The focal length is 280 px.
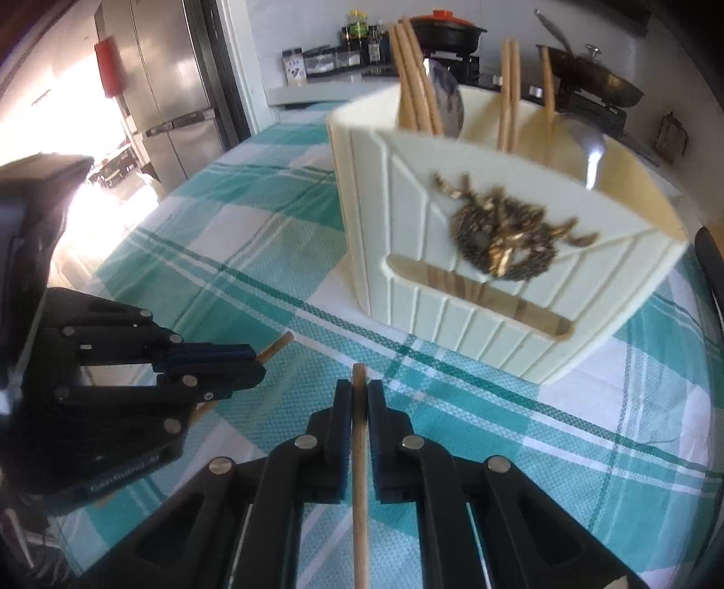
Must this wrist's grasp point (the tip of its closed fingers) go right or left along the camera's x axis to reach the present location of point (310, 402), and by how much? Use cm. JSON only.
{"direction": "left", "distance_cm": 2.9}

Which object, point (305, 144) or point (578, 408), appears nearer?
point (578, 408)

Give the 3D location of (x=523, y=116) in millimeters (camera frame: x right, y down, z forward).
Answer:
(108, -128, 122)

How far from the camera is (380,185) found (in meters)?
0.096

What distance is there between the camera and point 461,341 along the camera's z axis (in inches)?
5.88

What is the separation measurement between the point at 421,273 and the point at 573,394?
13.1cm

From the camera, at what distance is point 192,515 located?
4.8cm

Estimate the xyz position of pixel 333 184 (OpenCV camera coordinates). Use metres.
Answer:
(-0.027, -0.142, 0.283)

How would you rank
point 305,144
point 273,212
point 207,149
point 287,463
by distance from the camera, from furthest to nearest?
1. point 207,149
2. point 305,144
3. point 273,212
4. point 287,463

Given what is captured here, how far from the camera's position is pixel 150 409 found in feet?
0.270

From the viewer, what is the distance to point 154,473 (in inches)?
5.10

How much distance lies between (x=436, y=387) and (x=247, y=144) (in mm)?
510

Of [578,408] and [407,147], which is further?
[578,408]

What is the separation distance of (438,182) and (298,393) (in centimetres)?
13.4

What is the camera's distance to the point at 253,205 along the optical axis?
28.0 cm

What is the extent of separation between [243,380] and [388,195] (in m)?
0.114

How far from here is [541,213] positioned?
69 mm

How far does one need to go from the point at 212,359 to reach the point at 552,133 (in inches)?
9.34

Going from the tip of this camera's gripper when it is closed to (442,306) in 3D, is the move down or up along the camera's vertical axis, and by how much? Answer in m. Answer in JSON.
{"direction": "up", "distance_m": 0.040}

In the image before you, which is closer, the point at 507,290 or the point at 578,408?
the point at 507,290

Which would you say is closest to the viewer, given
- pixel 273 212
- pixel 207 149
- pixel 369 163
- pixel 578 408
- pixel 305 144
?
pixel 369 163

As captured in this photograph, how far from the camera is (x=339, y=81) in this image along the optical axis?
48.2 cm

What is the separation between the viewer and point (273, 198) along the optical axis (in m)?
0.283

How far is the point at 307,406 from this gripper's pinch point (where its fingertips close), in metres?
0.043

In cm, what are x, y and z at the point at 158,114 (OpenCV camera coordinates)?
(-83.5, -83.3, 70.3)

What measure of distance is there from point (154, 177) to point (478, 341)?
1.844 meters

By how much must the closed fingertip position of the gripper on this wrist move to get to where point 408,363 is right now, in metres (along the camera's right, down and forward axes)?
(0.029, -0.007, 0.034)
